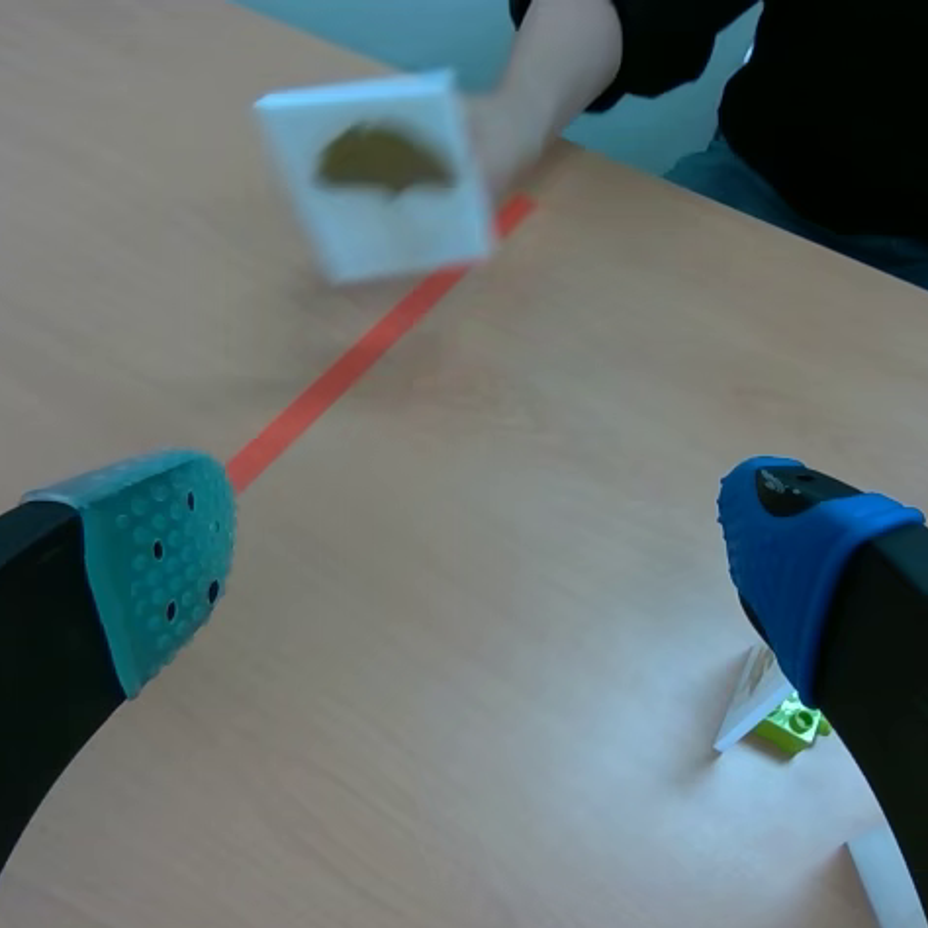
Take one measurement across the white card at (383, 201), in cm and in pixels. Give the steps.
Real size ~ 10.2 cm
Edge pixels: (357, 83), (399, 274)
Size in pixels = sqrt((399 - 357)**2 + (274 - 83)**2) = 196 px
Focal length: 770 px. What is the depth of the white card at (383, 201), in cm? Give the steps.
Distance from the camera = focal length * real size / size in pixels = 770 * 10.2 / 196 = 40.1 cm
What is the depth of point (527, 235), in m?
0.574
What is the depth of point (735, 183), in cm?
88.1
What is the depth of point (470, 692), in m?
0.372
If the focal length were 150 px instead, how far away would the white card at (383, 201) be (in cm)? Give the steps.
Distance from the camera = focal length * real size / size in pixels = 150 * 10.2 / 196 = 7.8 cm
